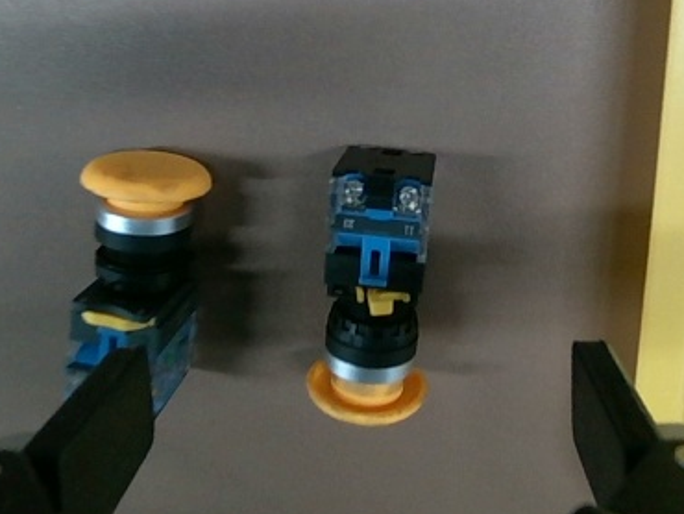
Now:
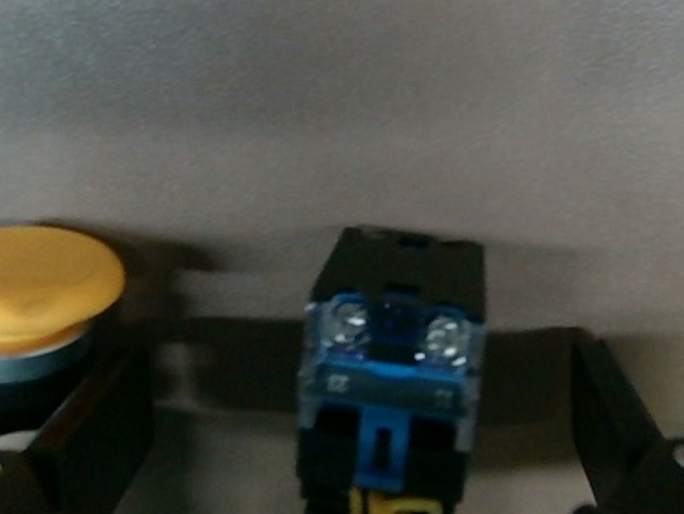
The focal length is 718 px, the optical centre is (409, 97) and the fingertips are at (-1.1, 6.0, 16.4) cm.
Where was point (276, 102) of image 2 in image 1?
[304, 71]
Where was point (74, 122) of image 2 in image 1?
[176, 84]
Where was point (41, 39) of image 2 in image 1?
[153, 31]
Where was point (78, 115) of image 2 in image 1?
[178, 79]
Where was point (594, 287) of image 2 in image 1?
[506, 179]
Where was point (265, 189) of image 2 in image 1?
[297, 126]
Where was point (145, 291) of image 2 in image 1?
[221, 191]
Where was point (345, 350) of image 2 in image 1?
[352, 206]
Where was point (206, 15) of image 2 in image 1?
[259, 14]
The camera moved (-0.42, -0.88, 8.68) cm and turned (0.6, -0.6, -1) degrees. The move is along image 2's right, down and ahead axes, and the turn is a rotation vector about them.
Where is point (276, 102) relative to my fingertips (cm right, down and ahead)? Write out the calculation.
In image 1: (304, 71)
Lens distortion: small
With the camera's turn undone = (304, 71) rotated by (-0.6, 0.6, 1) degrees = (312, 77)
Parallax in x = 312 - 276 = 36 px
Pixels from centre = 312 - 409 = -97 px
Depth = (focal length * move right - pixels from centre * move ahead) / parallax = (718 * (-0.42) - (-97) * 8.68) / 36 = (-301.56 - (-841.96)) / 36 = 540.4 / 36 = 15.0 cm
Right of the camera = (x - centre x) * depth / focal length = (276 - 409) * 15.0 / 718 = -2.8 cm
Down from the camera = (y - centre y) * depth / focal length = (102 - 97) * 15.0 / 718 = 0.1 cm
From the fingertips = (right, down, depth) - fingertips = (-2.8, 0.1, 15.0) - (-1.1, 6.0, 16.4) = (-1.7, -5.9, -1.4) cm
Between the fingers? no
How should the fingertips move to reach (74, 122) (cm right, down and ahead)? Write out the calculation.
In image 1: (176, 84)
Lens distortion: small
With the camera's turn undone = (176, 84) rotated by (-0.6, 0.6, 1) degrees = (185, 88)
Parallax in x = 185 - 74 = 111 px
Pixels from centre = 185 - 409 = -224 px
Depth = (focal length * move right - pixels from centre * move ahead) / parallax = (718 * (-0.42) - (-224) * 8.68) / 111 = (-301.56 - (-1944.32)) / 111 = 1642.76 / 111 = 14.8 cm
Right of the camera = (x - centre x) * depth / focal length = (74 - 409) * 14.8 / 718 = -6.9 cm
Down from the camera = (y - centre y) * depth / focal length = (122 - 97) * 14.8 / 718 = 0.5 cm
From the fingertips = (right, down, depth) - fingertips = (-6.9, 0.5, 14.8) - (-1.1, 6.0, 16.4) = (-5.8, -5.5, -1.6) cm
Between the fingers? no
